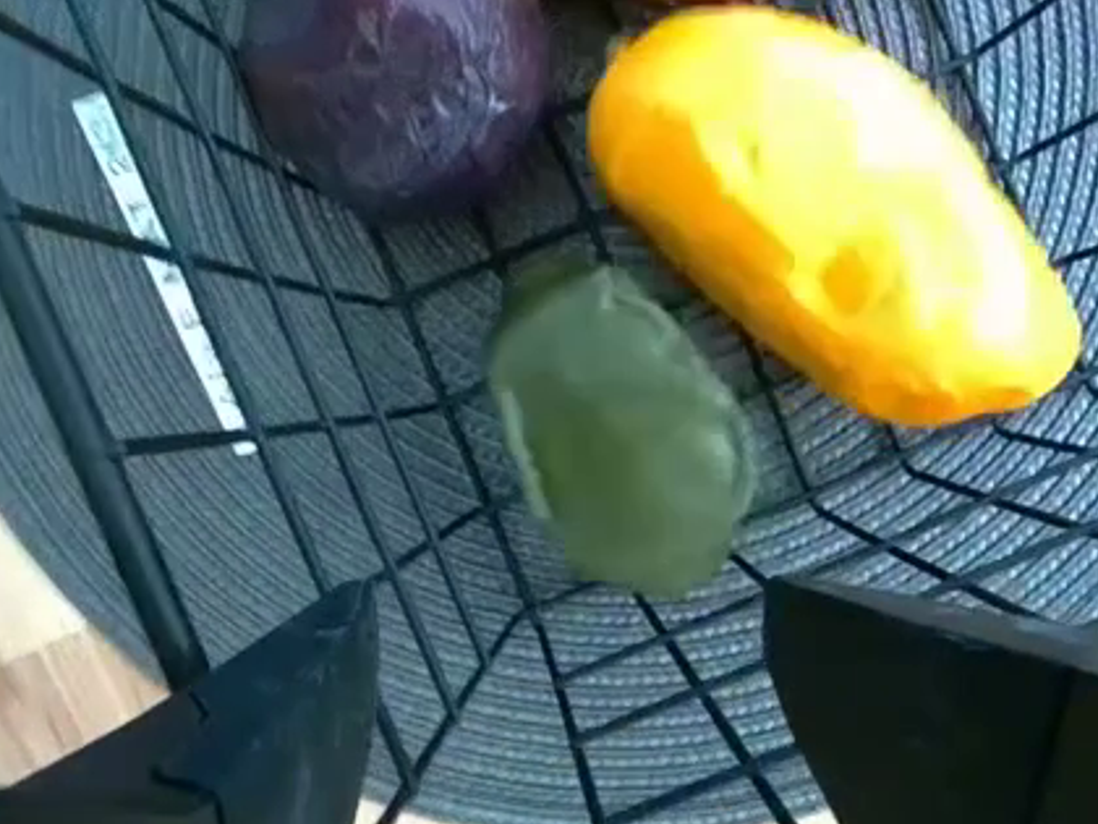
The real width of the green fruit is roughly 4.6 centimeters.
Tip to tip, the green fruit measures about 7.8 centimeters.
